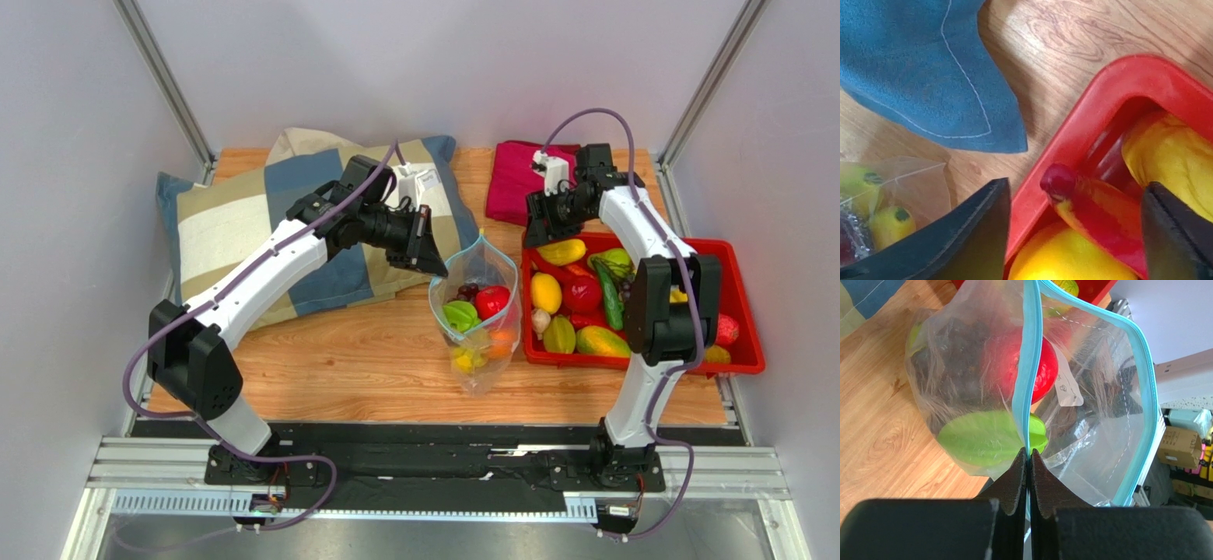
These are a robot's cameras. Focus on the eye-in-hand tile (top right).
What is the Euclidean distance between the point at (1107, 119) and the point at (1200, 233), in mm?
68 mm.
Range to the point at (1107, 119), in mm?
156 mm.
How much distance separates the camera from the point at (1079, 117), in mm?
159 mm.
